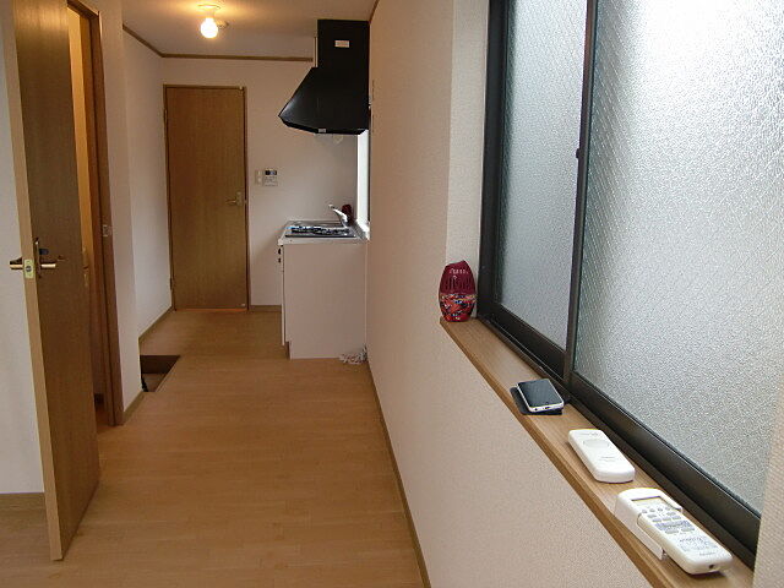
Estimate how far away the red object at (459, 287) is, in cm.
174.6
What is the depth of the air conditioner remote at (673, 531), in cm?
73.9
